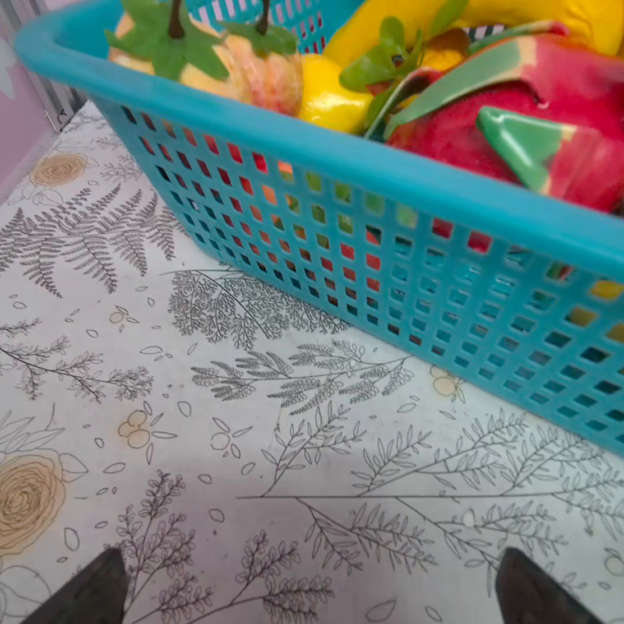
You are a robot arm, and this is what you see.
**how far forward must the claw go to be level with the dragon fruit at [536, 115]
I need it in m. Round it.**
0.11 meters forward.

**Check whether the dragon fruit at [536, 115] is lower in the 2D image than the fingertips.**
No.

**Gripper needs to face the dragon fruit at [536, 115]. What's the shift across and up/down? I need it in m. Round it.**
The move is 0.09 meters to the right and 0.10 meters up.

